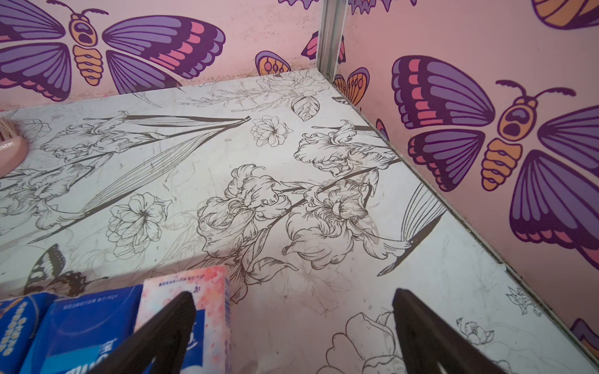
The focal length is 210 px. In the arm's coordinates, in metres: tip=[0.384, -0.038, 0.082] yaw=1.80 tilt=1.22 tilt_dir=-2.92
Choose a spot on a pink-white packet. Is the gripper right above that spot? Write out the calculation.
Pink-white packet: at (211, 284)
Where the gripper would land: (291, 335)
Gap right in the image ≈ -0.055 m
Gap up in the image ≈ 0.021 m
Image right, in the arm's axes = (cos(yaw), sin(yaw)) = (cos(1.80), sin(1.80)) = (-0.227, 0.974)
Image up, in the arm's axes = (-sin(yaw), cos(yaw)) = (-0.974, -0.227)
Move = gap right × image right + gap up × image up = -0.055 × (-0.227, 0.974) + 0.021 × (-0.974, -0.227) = (-0.008, -0.058) m
New position = tip + move = (0.384, -0.038) + (-0.008, -0.058) = (0.376, -0.096) m
Length of the move = √((-0.008)² + (-0.058)²) = 0.059 m
Lined up (within 0.02 m)? 0.059 ≥ 0.02, so no
